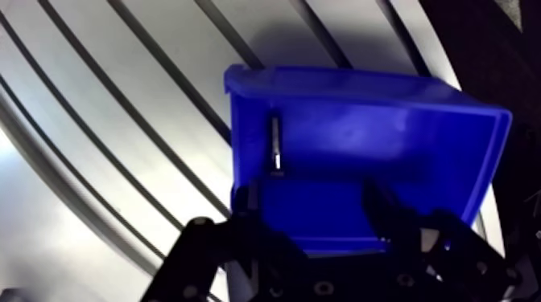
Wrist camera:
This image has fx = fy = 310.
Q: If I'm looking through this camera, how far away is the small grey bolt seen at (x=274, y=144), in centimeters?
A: around 22.4 cm
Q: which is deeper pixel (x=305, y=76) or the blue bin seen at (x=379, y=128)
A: the blue bin seen at (x=379, y=128)
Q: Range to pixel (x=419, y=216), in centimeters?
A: around 13.0 cm
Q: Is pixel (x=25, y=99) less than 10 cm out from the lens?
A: no
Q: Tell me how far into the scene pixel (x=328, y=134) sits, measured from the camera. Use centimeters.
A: around 22.8 cm
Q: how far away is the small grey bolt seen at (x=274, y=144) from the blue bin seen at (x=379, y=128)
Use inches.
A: around 3.2 in
